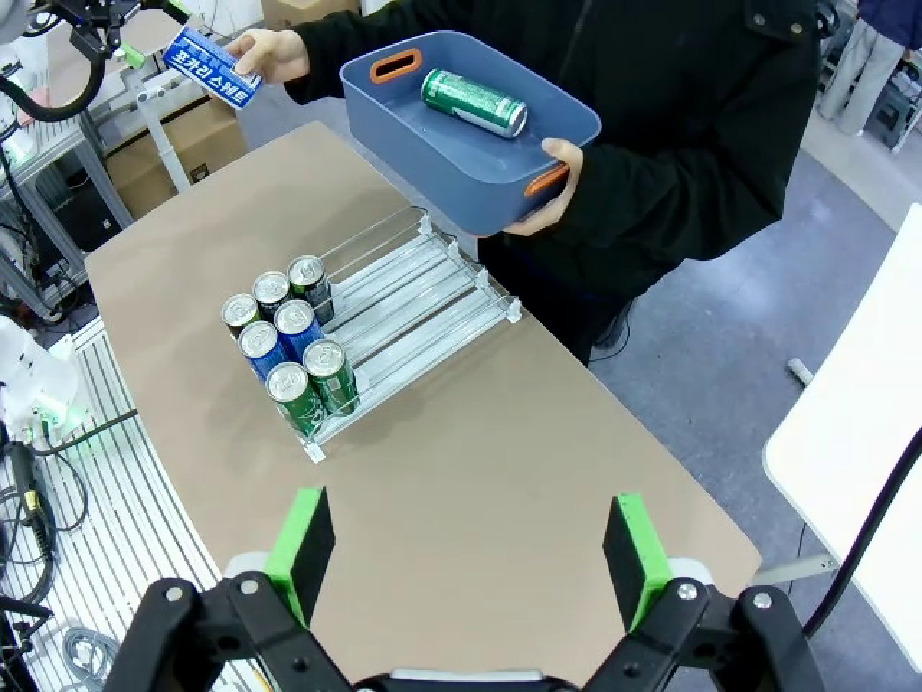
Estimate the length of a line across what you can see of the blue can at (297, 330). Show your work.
Real size ≈ 5.1 cm
Opposite edges: (281, 338), (318, 320)
Size in pixels = √((318 − 281)² + (338 − 320)²) = 41 px
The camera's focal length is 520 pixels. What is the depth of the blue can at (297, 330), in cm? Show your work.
Depth = focal length × real size / size in pixels = 520 × 5.1 / 41 = 64.7 cm
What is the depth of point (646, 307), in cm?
188.1
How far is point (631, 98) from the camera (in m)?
0.56
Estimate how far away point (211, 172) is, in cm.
190.8
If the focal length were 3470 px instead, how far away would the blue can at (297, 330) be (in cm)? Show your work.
Depth = focal length × real size / size in pixels = 3470 × 5.1 / 41 = 431.6 cm
